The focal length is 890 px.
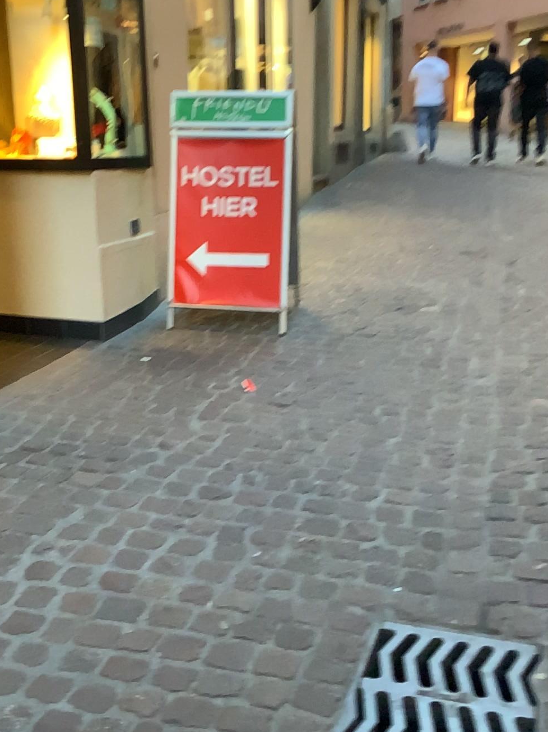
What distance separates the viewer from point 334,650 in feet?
6.50

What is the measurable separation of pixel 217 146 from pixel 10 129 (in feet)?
3.38

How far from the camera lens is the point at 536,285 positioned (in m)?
4.98

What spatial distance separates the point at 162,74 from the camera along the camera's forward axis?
4.60m

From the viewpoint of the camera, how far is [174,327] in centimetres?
443

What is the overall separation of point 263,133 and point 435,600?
2.86 meters

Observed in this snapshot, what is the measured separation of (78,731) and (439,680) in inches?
29.1

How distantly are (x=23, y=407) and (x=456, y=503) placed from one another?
5.52ft

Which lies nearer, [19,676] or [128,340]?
[19,676]

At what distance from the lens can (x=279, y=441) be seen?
3.07 metres

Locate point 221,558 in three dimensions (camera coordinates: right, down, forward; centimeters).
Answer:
(-14, 50, 234)

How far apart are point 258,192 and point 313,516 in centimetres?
229

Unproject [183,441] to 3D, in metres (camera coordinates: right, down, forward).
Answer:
(-0.31, 0.26, 3.08)

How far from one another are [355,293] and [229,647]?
320 cm

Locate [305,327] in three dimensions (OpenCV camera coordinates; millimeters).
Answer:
(153, -191, 4386)

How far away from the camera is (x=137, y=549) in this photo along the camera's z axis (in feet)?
7.79

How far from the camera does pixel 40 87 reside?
429 cm

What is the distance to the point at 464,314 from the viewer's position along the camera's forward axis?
449cm

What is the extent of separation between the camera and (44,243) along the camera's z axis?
14.2 ft
